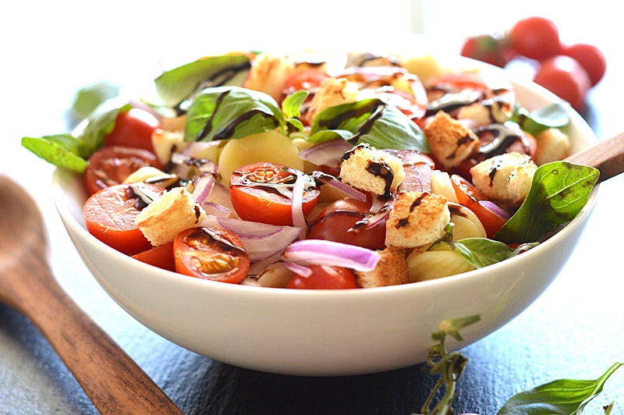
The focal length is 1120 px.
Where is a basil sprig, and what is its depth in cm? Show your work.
Pixel: (369, 126)
Edges: (314, 118), (422, 133)
Span in the image = √((422 - 314)² + (133 - 118)²) = 109 px
Real span ≈ 4.7 cm
Depth = focal length × real span / span in the image = 1120 × 4.7 / 109 = 48.3 cm
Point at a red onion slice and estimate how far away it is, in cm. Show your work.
Pixel: (331, 254)
Edges: (284, 250), (378, 259)
Span in the image = √((378 - 284)² + (259 - 250)²) = 94 px
Real span ≈ 3.6 cm
Depth = focal length × real span / span in the image = 1120 × 3.6 / 94 = 42.9 cm
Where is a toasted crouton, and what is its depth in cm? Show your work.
Pixel: (169, 216)
Edges: (141, 231), (196, 202)
Span in the image = √((196 - 141)² + (231 - 202)²) = 62 px
Real span ≈ 2.4 cm
Depth = focal length × real span / span in the image = 1120 × 2.4 / 62 = 43.4 cm
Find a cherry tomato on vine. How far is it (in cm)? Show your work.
Pixel: (269, 193)
Edges: (229, 188), (317, 198)
Span in the image = √((317 - 229)² + (198 - 188)²) = 89 px
Real span ≈ 3.6 cm
Depth = focal length × real span / span in the image = 1120 × 3.6 / 89 = 45.3 cm
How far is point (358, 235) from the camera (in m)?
0.436
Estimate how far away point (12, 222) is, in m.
0.587
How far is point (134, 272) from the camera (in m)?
0.426
